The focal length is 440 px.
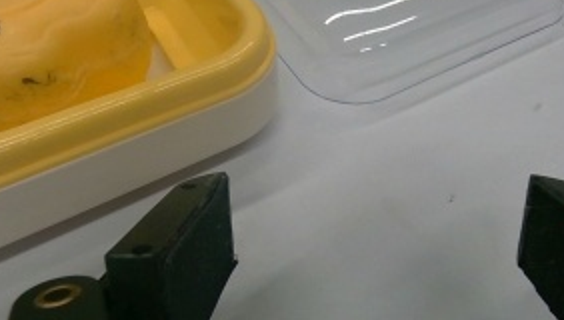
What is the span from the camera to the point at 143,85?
0.108 m

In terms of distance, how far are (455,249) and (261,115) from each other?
0.219ft

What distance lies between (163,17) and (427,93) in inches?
3.95

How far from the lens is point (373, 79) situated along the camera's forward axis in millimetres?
157

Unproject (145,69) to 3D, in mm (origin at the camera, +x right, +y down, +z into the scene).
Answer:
(-40, -27, 136)

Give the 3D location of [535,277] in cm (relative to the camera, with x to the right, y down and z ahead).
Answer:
(5.4, 2.5, 8.5)

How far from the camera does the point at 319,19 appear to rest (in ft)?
0.589

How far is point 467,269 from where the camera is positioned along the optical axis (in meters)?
0.111

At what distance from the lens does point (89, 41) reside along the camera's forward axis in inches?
4.60

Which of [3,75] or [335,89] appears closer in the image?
[3,75]

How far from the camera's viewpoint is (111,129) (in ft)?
0.349

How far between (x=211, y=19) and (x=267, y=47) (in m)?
0.033

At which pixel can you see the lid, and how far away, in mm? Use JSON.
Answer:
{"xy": [411, 7], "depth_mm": 183}

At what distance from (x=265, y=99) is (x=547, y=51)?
0.119m

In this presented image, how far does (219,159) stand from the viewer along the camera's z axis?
13.9cm

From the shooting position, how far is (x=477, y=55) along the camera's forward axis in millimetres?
163

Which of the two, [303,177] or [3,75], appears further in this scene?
[303,177]

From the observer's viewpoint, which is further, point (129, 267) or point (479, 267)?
point (479, 267)
